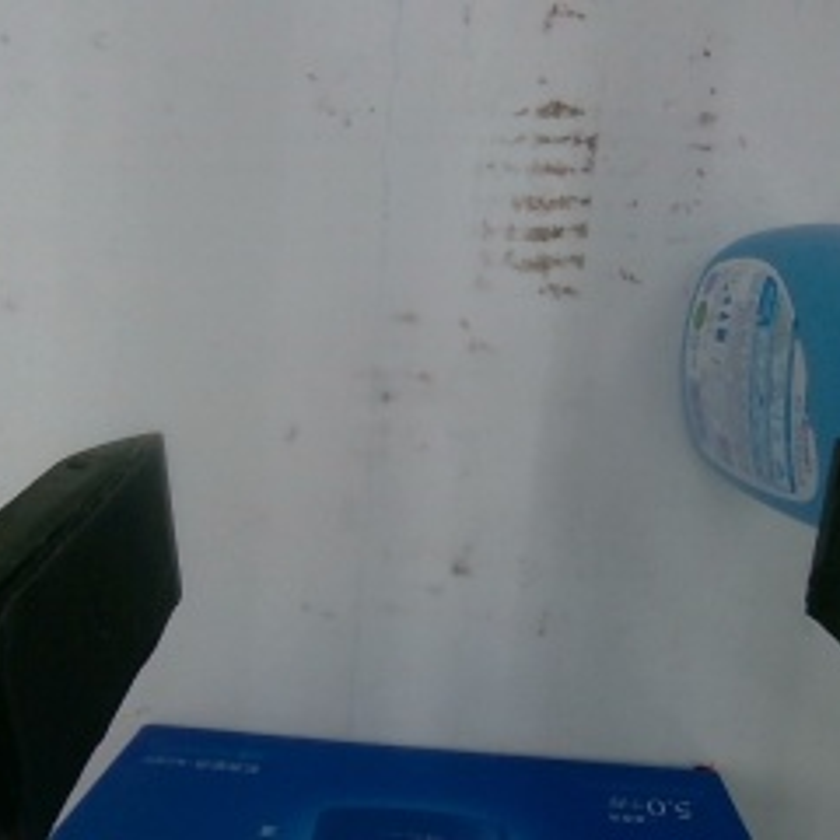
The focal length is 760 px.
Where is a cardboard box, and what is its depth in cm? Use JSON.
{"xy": [197, 782], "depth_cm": 29.1}
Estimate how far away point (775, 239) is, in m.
0.236
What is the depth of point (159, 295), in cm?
30.0
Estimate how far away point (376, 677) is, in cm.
31.9
